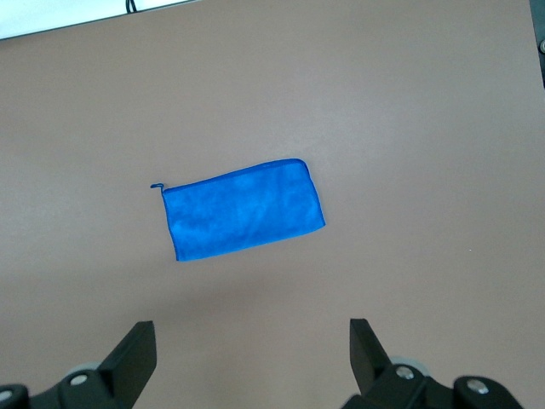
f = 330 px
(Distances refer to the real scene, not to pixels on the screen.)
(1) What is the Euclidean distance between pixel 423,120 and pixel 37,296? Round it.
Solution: 84 cm.
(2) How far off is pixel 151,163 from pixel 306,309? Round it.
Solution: 42 cm.
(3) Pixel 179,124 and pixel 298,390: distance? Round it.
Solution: 58 cm.
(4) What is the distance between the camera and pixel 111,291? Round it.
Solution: 65 cm.
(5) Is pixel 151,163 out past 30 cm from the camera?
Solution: Yes.
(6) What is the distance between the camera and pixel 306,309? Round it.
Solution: 65 cm.
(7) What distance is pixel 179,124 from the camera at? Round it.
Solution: 64 cm.
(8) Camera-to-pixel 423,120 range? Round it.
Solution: 64 cm.
